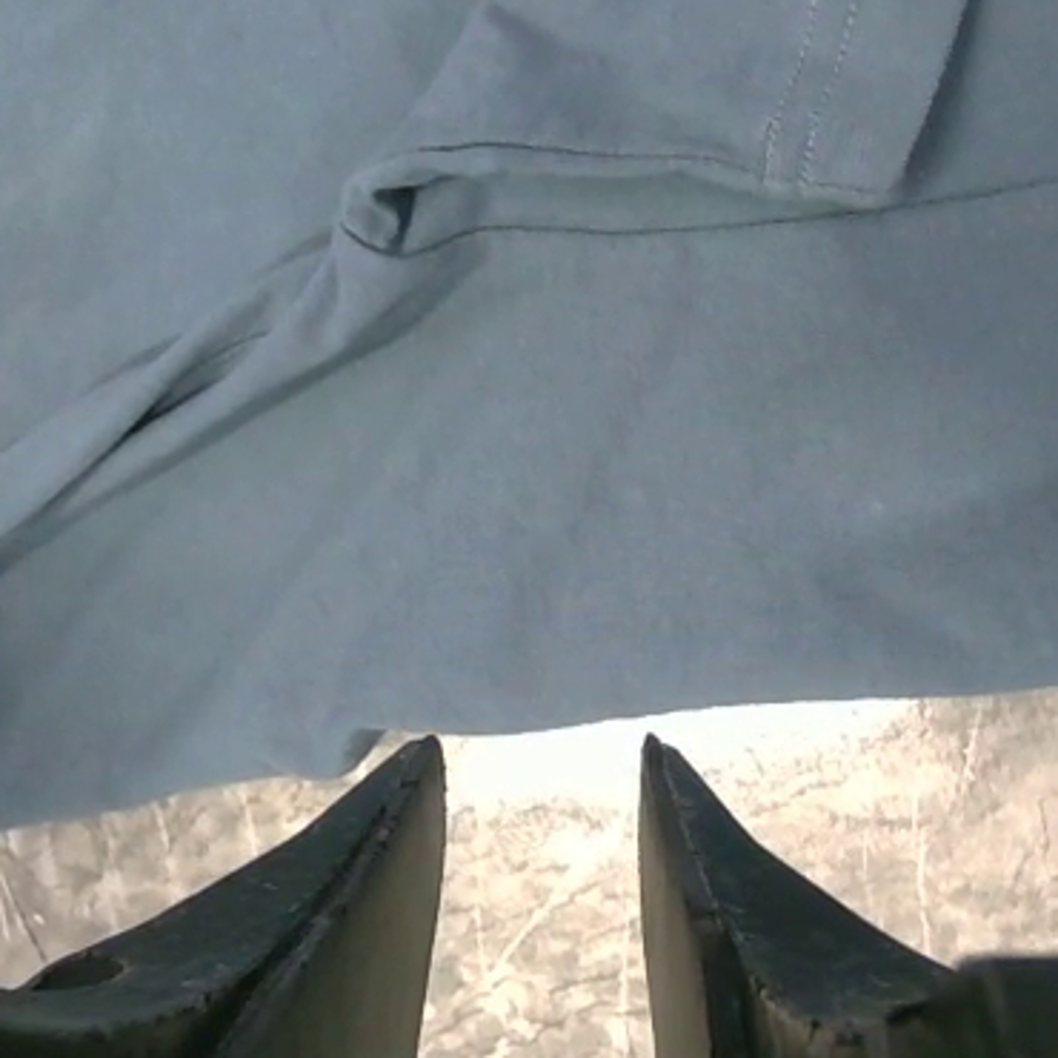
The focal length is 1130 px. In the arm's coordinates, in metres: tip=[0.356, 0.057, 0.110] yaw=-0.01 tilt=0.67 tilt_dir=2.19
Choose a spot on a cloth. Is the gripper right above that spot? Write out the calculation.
Cloth: pixel (201, 364)
Where the gripper would land: (755, 572)
Offset right in the picture: about -0.136 m
Offset up in the picture: about 0.037 m
Picture right, in the arm's axes = (cos(yaw), sin(yaw)) = (cos(-0.01), sin(-0.01)) = (1.000, -0.010)
Picture up, in the arm's axes = (-sin(yaw), cos(yaw)) = (0.010, 1.000)
Move = offset right * picture right + offset up * picture up = -0.136 * (1.000, -0.010) + 0.037 * (0.010, 1.000) = (-0.136, 0.038) m
New position = tip + move = (0.356, 0.057) + (-0.136, 0.038) = (0.220, 0.095) m
Length of the move = sqrt((-0.136)^2 + 0.038^2) = 0.141 m
Lined up (within 0.02 m)? 0.141 >= 0.02, so no
